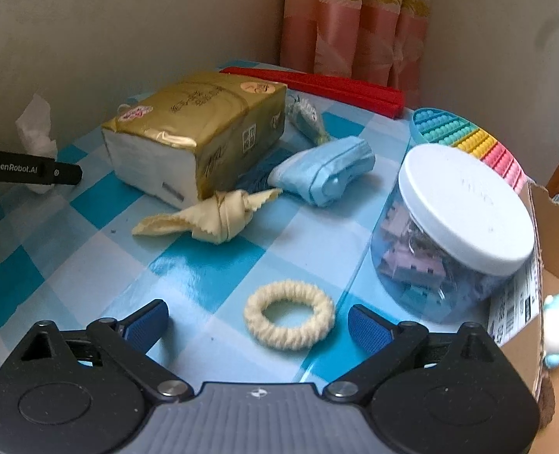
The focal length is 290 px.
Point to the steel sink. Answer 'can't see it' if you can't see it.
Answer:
can't see it
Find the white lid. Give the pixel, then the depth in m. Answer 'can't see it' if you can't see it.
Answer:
[458, 228], 0.121 m
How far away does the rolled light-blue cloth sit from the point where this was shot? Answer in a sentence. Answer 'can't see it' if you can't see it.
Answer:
That's 0.199 m.
